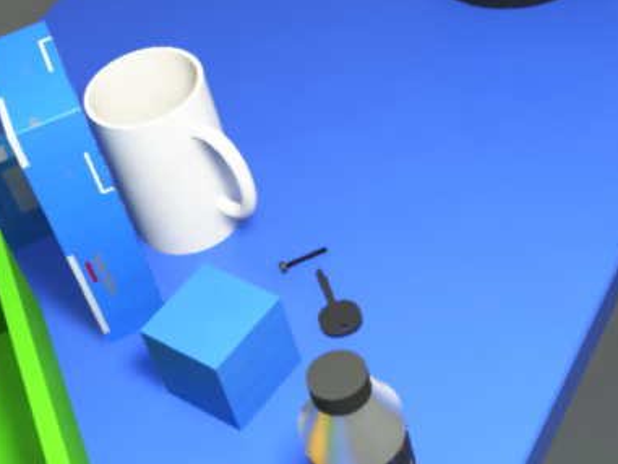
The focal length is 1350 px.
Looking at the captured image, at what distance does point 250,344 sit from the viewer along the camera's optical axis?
74.8cm

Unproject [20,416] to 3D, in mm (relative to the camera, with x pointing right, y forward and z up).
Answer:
(-173, 808, -110)

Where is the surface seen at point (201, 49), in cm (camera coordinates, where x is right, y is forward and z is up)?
(-8.1, 102.9, 13.9)

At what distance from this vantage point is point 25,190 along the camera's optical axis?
886mm

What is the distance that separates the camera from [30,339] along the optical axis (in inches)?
29.49

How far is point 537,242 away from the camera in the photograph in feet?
2.700

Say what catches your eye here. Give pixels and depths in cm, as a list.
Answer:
- bottle (360, 453): 64.1 cm
- block (223, 344): 74.0 cm
- box (70, 179): 74.7 cm

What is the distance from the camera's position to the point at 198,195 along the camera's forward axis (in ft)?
2.781

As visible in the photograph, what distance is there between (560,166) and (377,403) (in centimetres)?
28.4

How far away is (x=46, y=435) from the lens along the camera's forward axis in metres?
0.699

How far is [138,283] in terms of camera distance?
81.3 centimetres

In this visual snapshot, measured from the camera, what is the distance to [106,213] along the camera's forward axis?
771 millimetres
